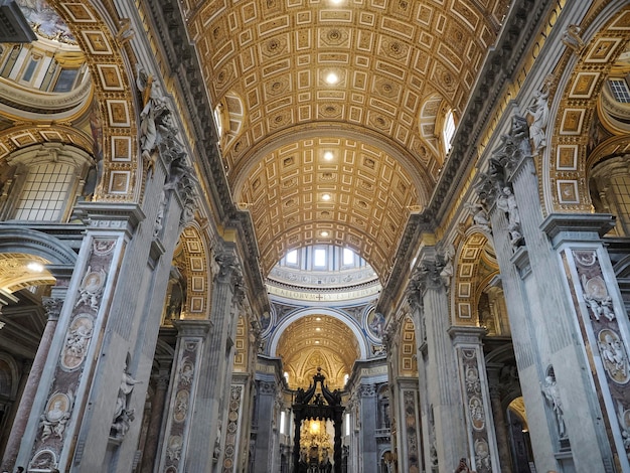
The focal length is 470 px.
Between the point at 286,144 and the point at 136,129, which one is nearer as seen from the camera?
the point at 136,129

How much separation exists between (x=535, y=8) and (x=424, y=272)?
8784 mm

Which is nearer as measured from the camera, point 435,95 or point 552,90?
point 552,90

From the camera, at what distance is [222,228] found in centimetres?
1645

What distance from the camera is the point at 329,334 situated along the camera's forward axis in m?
42.4

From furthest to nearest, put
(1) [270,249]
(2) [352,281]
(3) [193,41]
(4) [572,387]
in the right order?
(2) [352,281] → (1) [270,249] → (3) [193,41] → (4) [572,387]

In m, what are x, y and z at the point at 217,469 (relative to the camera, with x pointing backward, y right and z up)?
(-14.77, -3.08, -7.39)

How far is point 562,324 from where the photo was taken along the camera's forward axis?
7922mm

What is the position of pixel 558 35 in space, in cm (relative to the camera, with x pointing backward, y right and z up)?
(-848, 442, 365)

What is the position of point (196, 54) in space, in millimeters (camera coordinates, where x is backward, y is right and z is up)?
(-10812, -2744, 4216)

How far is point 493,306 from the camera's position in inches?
704

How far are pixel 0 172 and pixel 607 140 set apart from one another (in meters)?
14.5

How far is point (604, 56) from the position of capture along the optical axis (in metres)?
8.34

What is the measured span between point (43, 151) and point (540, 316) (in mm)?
11946

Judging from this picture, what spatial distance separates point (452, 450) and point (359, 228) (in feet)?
43.6

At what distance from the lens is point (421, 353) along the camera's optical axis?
16.7 m

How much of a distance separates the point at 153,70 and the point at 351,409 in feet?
123

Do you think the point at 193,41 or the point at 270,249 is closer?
the point at 193,41

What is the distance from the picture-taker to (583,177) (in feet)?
29.5

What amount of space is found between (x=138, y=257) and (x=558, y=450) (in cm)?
815

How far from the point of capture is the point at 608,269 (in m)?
8.13

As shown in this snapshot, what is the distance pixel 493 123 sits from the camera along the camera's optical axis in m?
11.3

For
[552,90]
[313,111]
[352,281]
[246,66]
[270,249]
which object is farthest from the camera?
[352,281]
